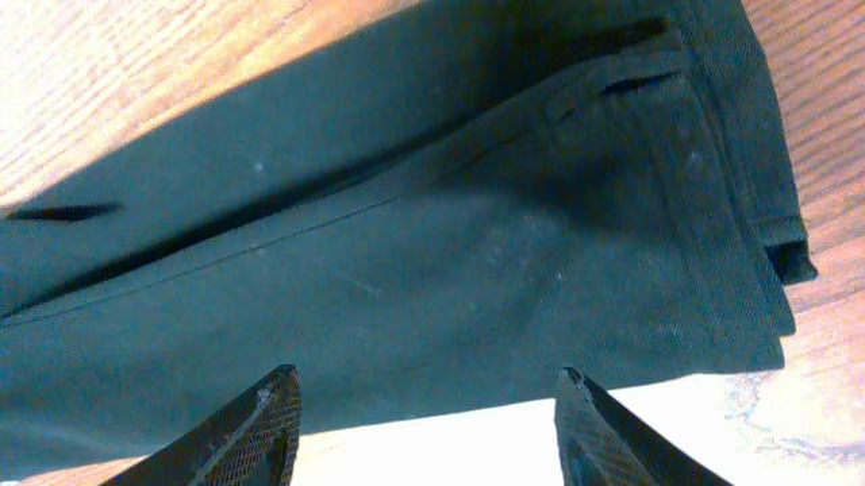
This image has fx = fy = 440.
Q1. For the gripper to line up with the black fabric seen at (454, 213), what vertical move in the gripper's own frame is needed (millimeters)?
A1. 4 mm up.

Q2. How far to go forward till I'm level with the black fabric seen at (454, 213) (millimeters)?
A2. Approximately 102 mm.

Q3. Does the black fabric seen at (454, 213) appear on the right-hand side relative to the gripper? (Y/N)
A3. Y.

